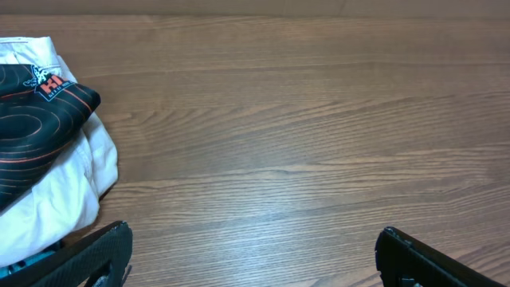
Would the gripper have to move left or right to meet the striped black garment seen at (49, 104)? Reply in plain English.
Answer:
My answer: left.
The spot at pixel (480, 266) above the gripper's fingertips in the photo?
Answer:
No.
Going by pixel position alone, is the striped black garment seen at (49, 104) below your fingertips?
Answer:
No.
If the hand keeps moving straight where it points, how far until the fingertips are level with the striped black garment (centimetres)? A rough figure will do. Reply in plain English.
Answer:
Around 21 cm to go.
